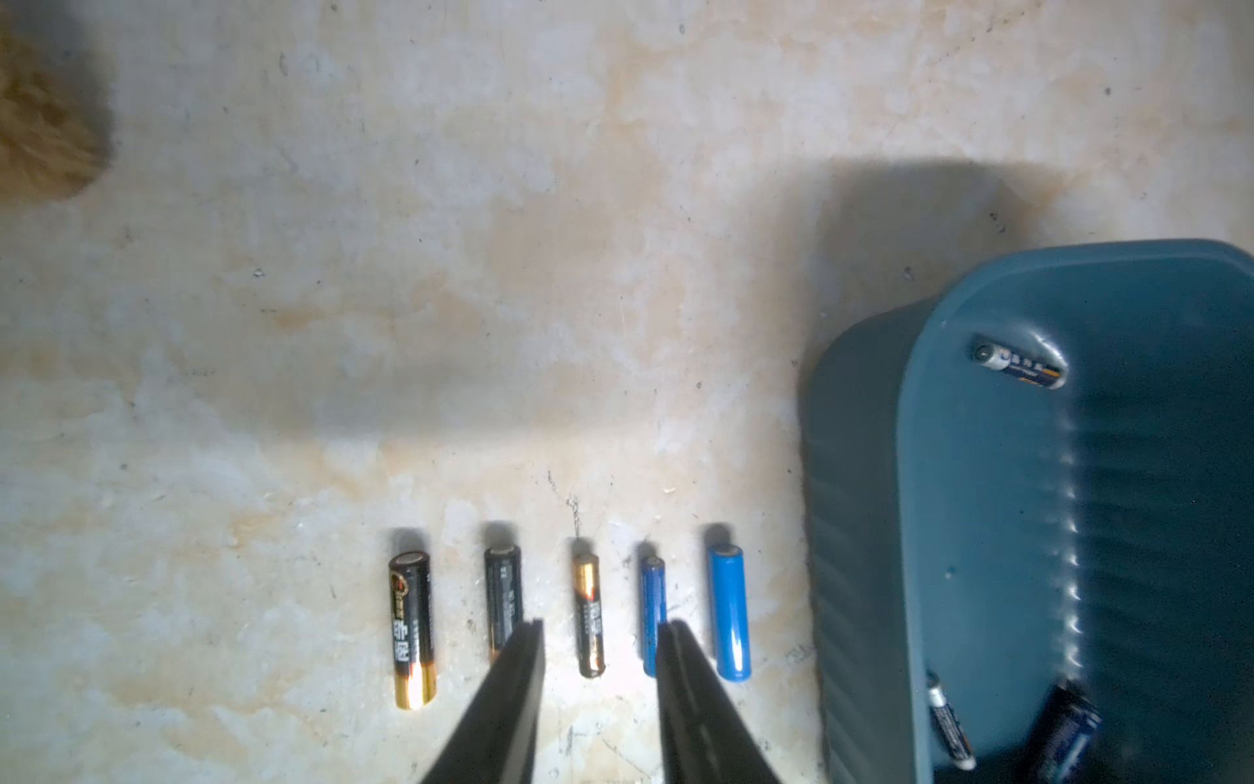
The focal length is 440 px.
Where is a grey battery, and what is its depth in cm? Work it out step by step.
Location: (999, 357)
Endpoints: (972, 348), (1065, 381)
Apparent size = √((1065 − 972)² + (381 − 348)²) = 99 px
Physical size ≈ 4.5 cm
Distance from the camera = focal length × physical size ÷ apparent size = 440 × 4.5 ÷ 99 = 20.0 cm
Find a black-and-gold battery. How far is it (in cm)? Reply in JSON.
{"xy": [411, 564], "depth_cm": 15.5}
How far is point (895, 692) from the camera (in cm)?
13.2
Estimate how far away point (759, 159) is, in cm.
18.6
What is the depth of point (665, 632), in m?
0.09
